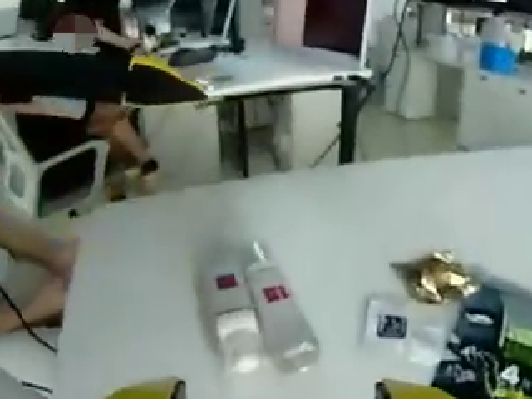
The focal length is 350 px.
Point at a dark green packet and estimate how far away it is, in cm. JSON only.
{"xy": [507, 364], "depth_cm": 20.3}
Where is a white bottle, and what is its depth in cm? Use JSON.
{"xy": [290, 339], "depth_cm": 21.4}
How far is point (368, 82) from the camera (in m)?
0.479
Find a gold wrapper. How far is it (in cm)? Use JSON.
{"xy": [438, 278], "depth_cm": 28.8}
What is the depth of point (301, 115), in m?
1.933
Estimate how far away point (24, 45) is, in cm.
13.6
